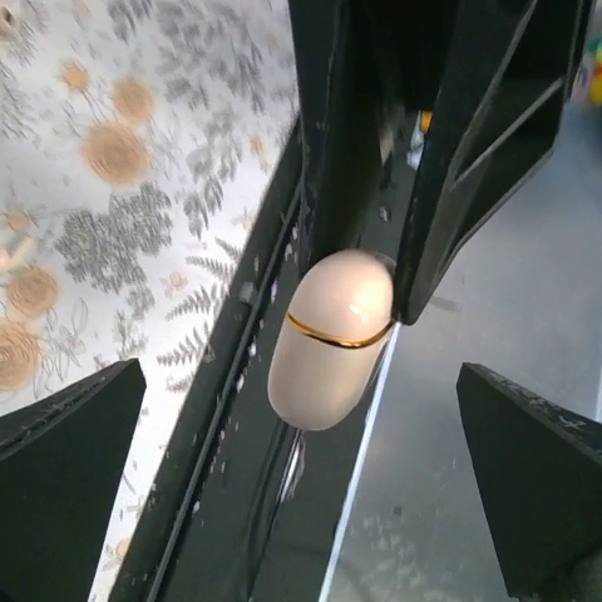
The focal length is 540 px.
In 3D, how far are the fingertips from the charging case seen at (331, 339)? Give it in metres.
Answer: 0.029 metres
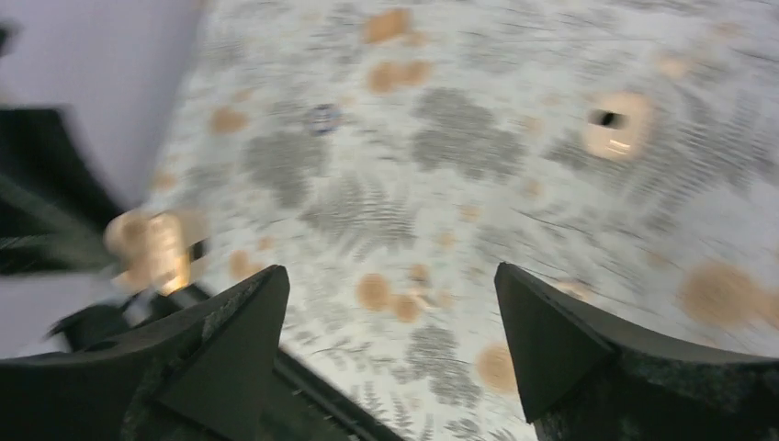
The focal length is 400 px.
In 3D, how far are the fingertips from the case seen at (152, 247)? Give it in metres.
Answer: 0.182 metres
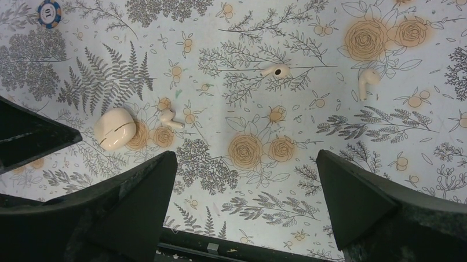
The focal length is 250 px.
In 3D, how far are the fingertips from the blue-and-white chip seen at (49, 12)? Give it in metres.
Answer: 0.387 metres
